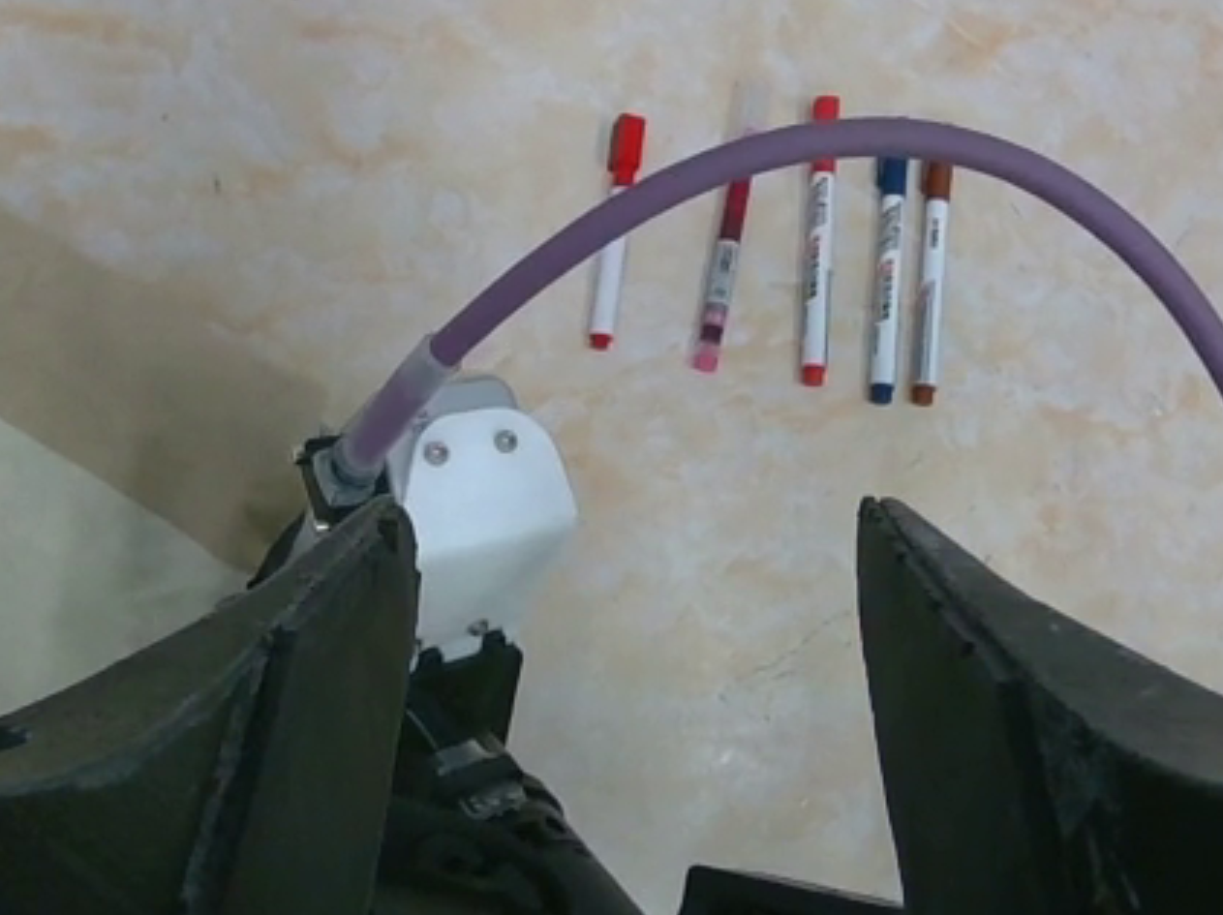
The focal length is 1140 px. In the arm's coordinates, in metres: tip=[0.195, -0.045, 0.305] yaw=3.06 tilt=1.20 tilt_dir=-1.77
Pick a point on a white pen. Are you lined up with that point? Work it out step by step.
White pen: at (925, 294)
Going straight down, the gripper lands at: (466, 639)
Error right in the picture ≈ 0.219 m
Error up in the picture ≈ 0.171 m
Picture right, in the arm's axes = (cos(yaw), sin(yaw)) = (cos(3.06), sin(3.06)) = (-0.997, 0.082)
Picture up, in the arm's axes = (-sin(yaw), cos(yaw)) = (-0.082, -0.997)
Move = error right × picture right + error up × picture up = 0.219 × (-0.997, 0.082) + 0.171 × (-0.082, -0.997) = (-0.232, -0.153) m
New position = tip + move = (0.195, -0.045) + (-0.232, -0.153) = (-0.037, -0.198) m
Length of the move = √((-0.232)² + (-0.153)²) = 0.278 m
Lined up (within 0.02 m)? 0.278 ≥ 0.02, so no
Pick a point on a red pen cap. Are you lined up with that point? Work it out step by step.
Red pen cap: at (628, 132)
Going straight down, the gripper lands at: (466, 639)
Error right in the picture ≈ 0.074 m
Error up in the picture ≈ 0.226 m
Picture right, in the arm's axes = (cos(yaw), sin(yaw)) = (cos(3.06), sin(3.06)) = (-0.997, 0.082)
Picture up, in the arm's axes = (-sin(yaw), cos(yaw)) = (-0.082, -0.997)
Move = error right × picture right + error up × picture up = 0.074 × (-0.997, 0.082) + 0.226 × (-0.082, -0.997) = (-0.092, -0.219) m
New position = tip + move = (0.195, -0.045) + (-0.092, -0.219) = (0.103, -0.264) m
Length of the move = √((-0.092)² + (-0.219)²) = 0.238 m
Lined up (within 0.02 m)? 0.238 ≥ 0.02, so no
